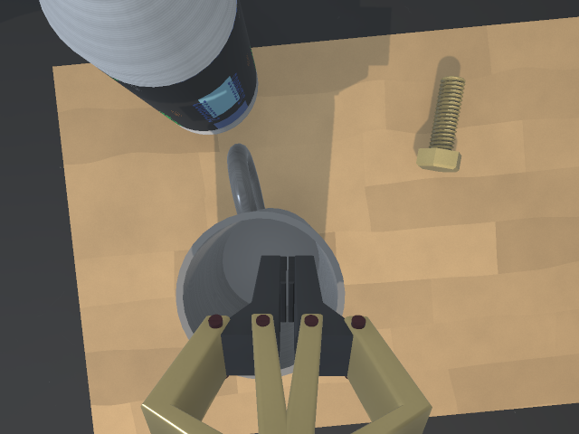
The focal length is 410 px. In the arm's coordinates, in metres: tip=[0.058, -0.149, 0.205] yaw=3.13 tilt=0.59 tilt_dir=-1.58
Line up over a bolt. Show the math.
Bolt: pixel (444, 128)
Spot straight below the gripper: (287, 246)
Gap right in the image ≈ 0.100 m
Gap up in the image ≈ 0.078 m
Image right, in the arm's axes = (cos(yaw), sin(yaw)) = (cos(3.13), sin(3.13)) = (-1.000, 0.012)
Image up, in the arm's axes = (-sin(yaw), cos(yaw)) = (-0.012, -1.000)
Move = gap right × image right + gap up × image up = 0.100 × (-1.000, 0.012) + 0.078 × (-0.012, -1.000) = (-0.101, -0.077) m
Goal = tip + move = (0.058, -0.149) + (-0.101, -0.077) = (-0.043, -0.226) m
Length of the move = √((-0.101)² + (-0.077)²) = 0.127 m
Lined up already (within 0.02 m)? 0.127 ≥ 0.02, so no
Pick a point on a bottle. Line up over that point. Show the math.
Bottle: pixel (167, 54)
Spot straight below the gripper: (287, 246)
Gap right in the image ≈ -0.042 m
Gap up in the image ≈ 0.081 m
Image right, in the arm's axes = (cos(yaw), sin(yaw)) = (cos(3.13), sin(3.13)) = (-1.000, 0.012)
Image up, in the arm's axes = (-sin(yaw), cos(yaw)) = (-0.012, -1.000)
Move = gap right × image right + gap up × image up = -0.042 × (-1.000, 0.012) + 0.081 × (-0.012, -1.000) = (0.041, -0.082) m
Goal = tip + move = (0.058, -0.149) + (0.041, -0.082) = (0.099, -0.231) m
Length of the move = √(0.041² + (-0.082)²) = 0.092 m
Lined up already (within 0.02 m)? 0.092 ≥ 0.02, so no
